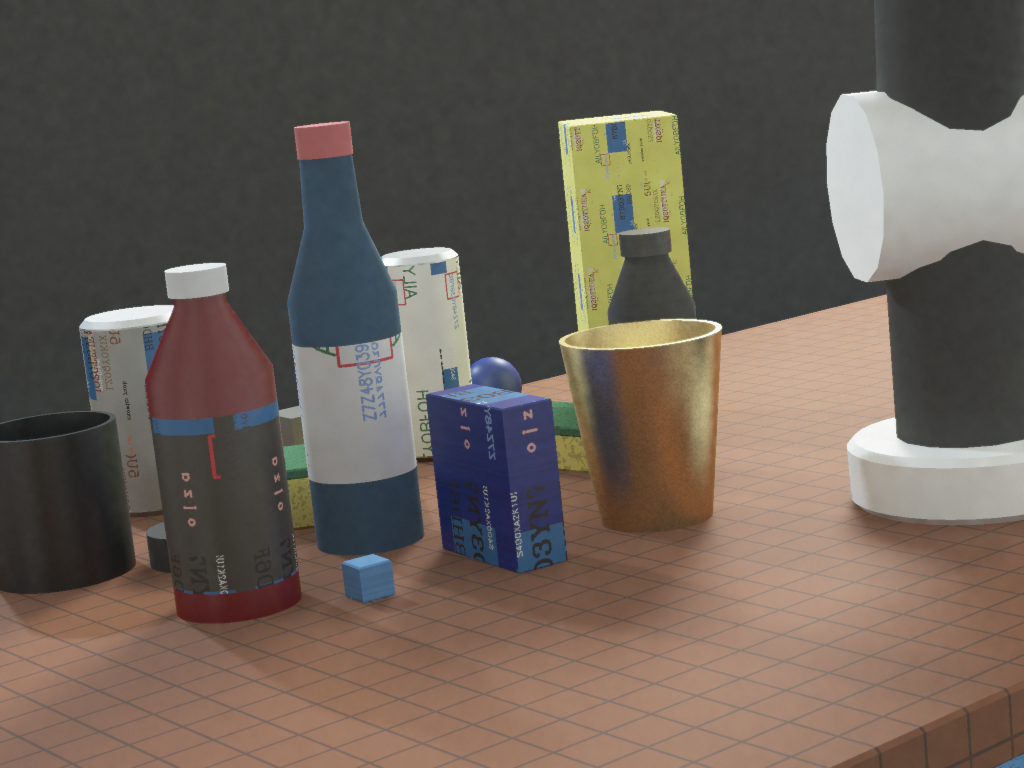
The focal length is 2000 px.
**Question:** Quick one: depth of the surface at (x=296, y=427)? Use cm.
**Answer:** It's roughly 130.7 centimeters from the lens.

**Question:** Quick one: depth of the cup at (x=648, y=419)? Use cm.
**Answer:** It's roughly 104.8 centimeters from the lens.

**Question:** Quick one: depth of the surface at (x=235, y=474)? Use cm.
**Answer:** It's roughly 97.0 centimeters from the lens.

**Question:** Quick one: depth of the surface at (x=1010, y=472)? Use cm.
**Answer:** It's roughly 100.8 centimeters from the lens.

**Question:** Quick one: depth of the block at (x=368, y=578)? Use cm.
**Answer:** It's roughly 99.0 centimeters from the lens.

